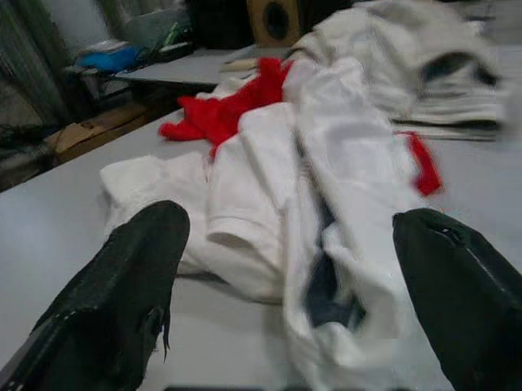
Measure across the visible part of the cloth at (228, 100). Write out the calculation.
Real size ≈ 20.5 cm
Opposite edges: (180, 140), (277, 60)
Size in the image = √((277 − 180)² + (140 − 60)²) = 126 px
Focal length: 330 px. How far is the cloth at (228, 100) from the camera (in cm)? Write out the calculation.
Depth = focal length × real size / size in the image = 330 × 20.5 / 126 = 53.7 cm
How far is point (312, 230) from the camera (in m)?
0.233
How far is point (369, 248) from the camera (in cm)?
19.1
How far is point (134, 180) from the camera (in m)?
0.407
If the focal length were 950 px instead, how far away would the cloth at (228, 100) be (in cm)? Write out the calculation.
Depth = focal length × real size / size in the image = 950 × 20.5 / 126 = 154.6 cm
